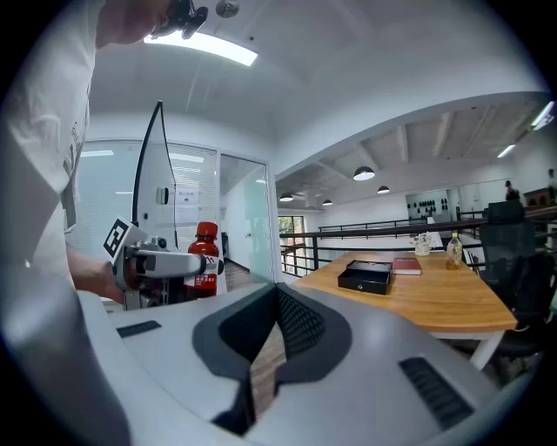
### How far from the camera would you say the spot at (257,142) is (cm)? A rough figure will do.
Maybe 237 cm.

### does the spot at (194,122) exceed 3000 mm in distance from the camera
no

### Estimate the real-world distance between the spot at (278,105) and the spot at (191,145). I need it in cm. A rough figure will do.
Just about 213 cm.

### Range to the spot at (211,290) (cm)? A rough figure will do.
I'd say 16 cm.

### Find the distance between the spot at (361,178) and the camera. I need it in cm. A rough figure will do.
Around 285 cm.

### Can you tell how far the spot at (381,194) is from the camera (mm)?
The spot at (381,194) sits about 5563 mm away.

